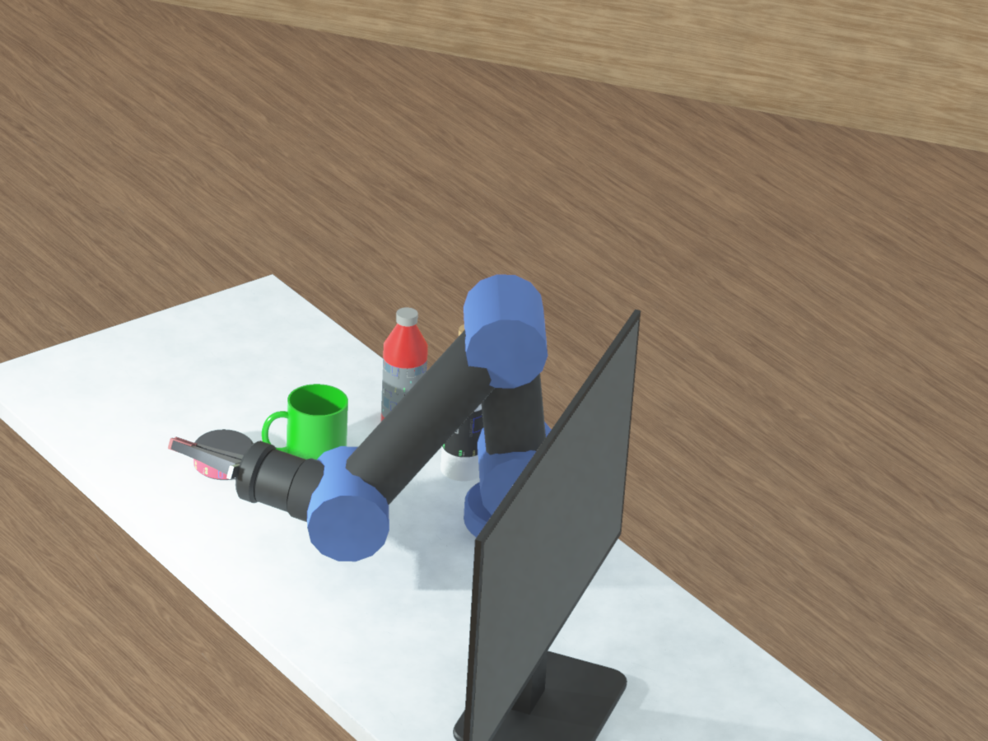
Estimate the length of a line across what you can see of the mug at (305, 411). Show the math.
Actual size ≈ 10.7 cm
Endpoints: (305, 385), (305, 458)
Size in the image = 458 - 385 = 73 px
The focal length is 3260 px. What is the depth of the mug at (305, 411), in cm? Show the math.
Distance from the camera = focal length × actual size / size in the image = 3260 × 10.7 / 73 = 477.8 cm
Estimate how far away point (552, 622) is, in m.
4.067
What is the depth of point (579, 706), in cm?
412.7
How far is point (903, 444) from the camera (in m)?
6.009
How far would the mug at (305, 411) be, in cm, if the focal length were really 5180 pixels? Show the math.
Distance from the camera = focal length × actual size / size in the image = 5180 × 10.7 / 73 = 759.3 cm
